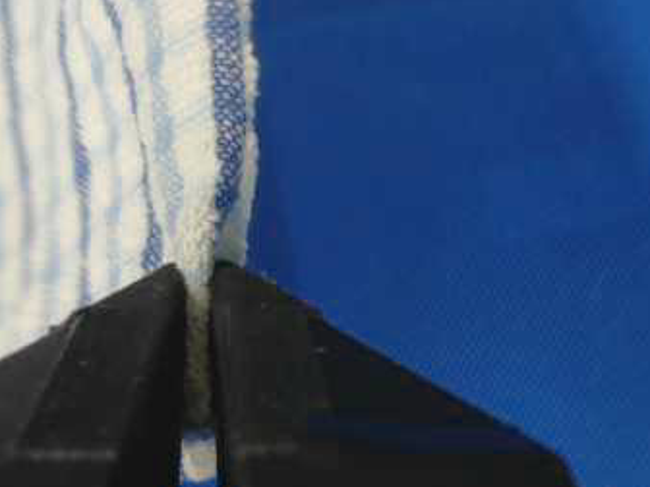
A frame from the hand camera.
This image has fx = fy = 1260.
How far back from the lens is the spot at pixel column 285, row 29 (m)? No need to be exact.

0.29

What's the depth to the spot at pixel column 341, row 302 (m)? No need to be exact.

0.28

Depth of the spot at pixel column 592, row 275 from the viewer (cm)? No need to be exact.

28

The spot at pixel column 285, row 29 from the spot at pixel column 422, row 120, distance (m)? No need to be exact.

0.04

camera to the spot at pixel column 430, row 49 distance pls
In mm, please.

292

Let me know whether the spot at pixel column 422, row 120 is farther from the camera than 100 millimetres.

yep

